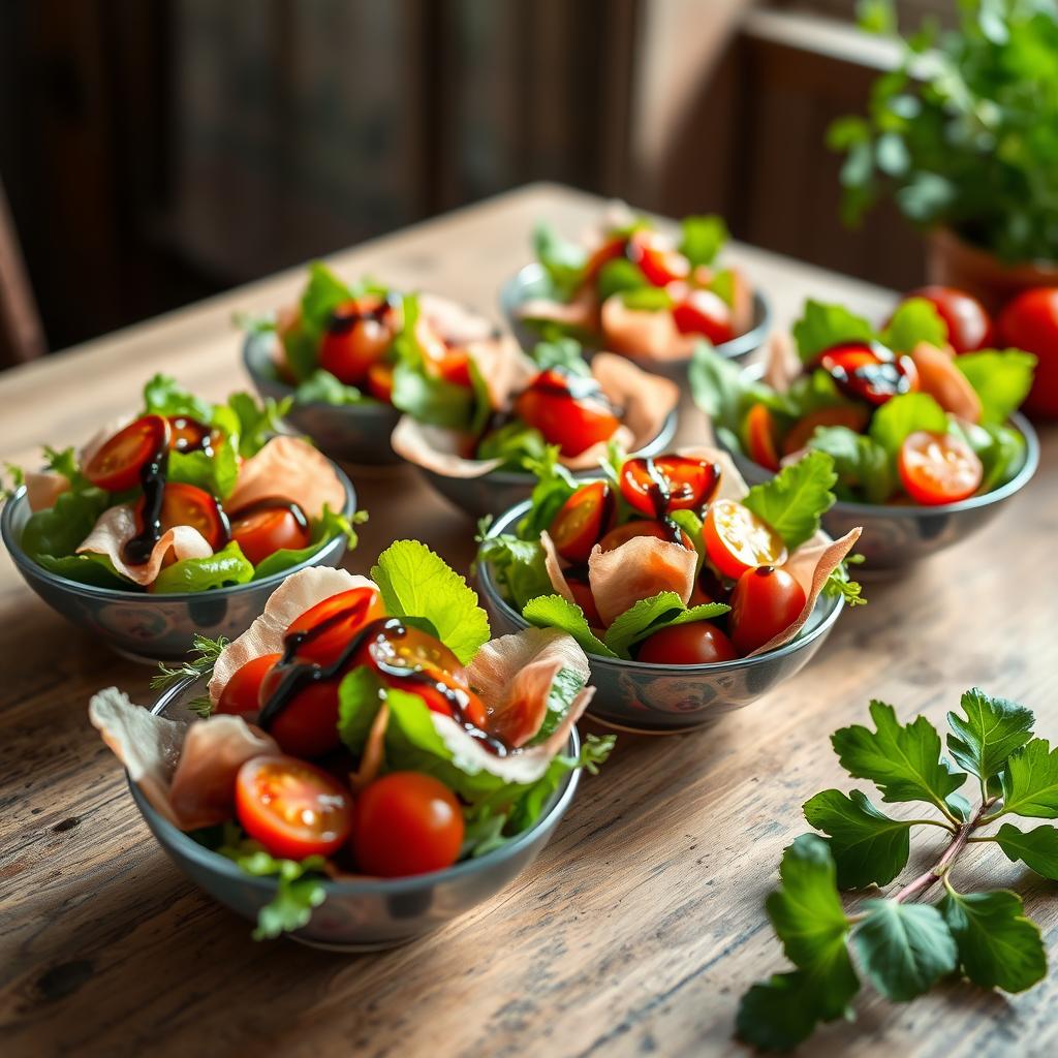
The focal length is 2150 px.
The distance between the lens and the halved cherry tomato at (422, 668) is 56 centimetres.
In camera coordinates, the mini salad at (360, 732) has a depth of 56 centimetres.
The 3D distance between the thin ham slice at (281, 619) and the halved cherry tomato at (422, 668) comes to 7 centimetres.
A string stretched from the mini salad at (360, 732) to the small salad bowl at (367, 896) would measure 4 centimetres.
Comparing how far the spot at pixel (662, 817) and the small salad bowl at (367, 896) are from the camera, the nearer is the small salad bowl at (367, 896).
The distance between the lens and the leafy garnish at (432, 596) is 61 centimetres.
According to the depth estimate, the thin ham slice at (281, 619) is 61 centimetres from the camera.
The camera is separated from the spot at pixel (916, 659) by 73 centimetres.
